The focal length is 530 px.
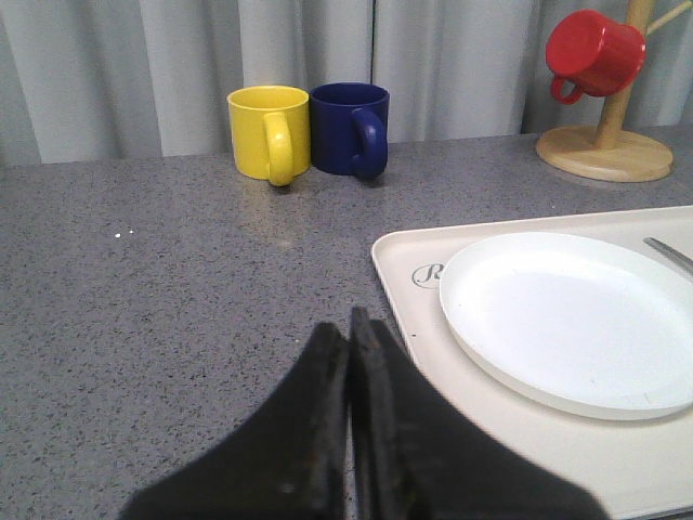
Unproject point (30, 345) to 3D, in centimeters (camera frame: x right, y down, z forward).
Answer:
(-21.3, 7.3, 36.0)

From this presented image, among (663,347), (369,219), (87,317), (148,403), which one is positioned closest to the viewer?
(148,403)

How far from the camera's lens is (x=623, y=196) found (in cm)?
54.8

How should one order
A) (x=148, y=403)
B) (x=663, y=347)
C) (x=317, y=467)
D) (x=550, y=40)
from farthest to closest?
(x=550, y=40) > (x=663, y=347) > (x=148, y=403) > (x=317, y=467)

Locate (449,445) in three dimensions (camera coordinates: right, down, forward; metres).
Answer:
(0.013, 0.027, 0.070)

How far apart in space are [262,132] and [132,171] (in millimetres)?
167

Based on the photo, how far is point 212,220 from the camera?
50.7 cm

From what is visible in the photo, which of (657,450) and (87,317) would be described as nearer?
(657,450)

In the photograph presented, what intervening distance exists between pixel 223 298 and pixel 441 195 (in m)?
0.258

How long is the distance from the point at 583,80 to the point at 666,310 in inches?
10.24

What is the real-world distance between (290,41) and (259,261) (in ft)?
0.974

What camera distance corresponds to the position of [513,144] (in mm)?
672

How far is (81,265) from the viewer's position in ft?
1.448

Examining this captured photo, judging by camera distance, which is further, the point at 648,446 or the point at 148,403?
the point at 148,403

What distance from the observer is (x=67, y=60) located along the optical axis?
1.896ft

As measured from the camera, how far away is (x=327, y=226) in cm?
49.7

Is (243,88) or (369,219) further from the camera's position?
(243,88)

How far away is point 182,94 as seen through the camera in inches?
24.12

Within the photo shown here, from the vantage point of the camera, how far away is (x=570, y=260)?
1.411 feet

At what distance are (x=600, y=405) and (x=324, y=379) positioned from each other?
0.845 ft

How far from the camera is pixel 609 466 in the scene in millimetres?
279

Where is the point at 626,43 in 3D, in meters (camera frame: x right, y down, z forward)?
(0.269, -0.185, 0.517)

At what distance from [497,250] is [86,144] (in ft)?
1.588
